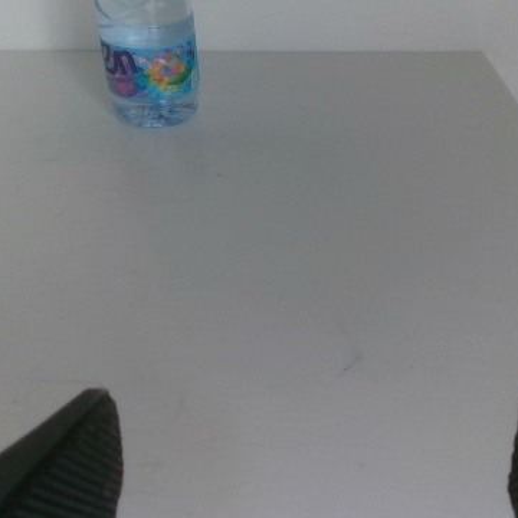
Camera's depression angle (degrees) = 38 degrees
